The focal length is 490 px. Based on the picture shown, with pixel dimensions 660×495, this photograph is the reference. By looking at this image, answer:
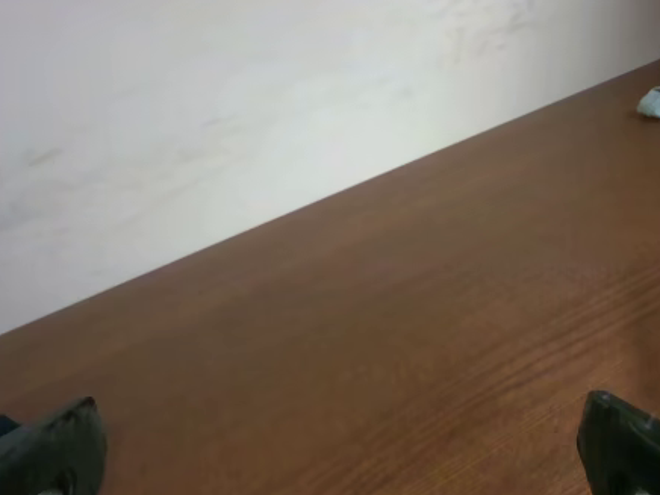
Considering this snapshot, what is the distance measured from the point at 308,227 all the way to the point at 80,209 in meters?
0.260

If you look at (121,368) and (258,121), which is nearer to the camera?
(121,368)

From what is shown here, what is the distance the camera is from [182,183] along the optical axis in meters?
0.595

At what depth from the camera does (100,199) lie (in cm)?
56.5

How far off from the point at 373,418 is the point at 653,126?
0.546 m

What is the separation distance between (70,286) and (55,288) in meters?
0.016

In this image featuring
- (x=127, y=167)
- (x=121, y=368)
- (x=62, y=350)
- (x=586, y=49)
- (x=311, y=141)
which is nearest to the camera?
(x=121, y=368)

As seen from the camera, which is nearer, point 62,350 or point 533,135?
point 62,350

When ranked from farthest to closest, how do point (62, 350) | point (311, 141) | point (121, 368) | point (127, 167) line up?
point (311, 141) > point (127, 167) > point (62, 350) > point (121, 368)

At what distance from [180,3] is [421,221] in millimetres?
350

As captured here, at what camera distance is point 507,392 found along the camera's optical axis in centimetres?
31.3

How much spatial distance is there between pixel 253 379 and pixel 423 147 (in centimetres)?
45.1

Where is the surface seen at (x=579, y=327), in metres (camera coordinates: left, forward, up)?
(-0.179, 0.345, -0.058)

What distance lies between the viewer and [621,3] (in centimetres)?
76.4

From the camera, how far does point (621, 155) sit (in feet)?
1.847

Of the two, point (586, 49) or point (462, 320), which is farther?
point (586, 49)

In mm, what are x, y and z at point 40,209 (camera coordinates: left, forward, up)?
(317, 545, 41)

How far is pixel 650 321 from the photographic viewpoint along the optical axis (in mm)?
332

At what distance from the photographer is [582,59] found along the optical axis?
772 millimetres

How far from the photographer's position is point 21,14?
1.571ft

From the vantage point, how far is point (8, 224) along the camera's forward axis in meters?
0.539

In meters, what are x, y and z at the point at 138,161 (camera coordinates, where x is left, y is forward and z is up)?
(0.218, 0.567, 0.099)

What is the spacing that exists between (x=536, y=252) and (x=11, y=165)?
1.752 feet
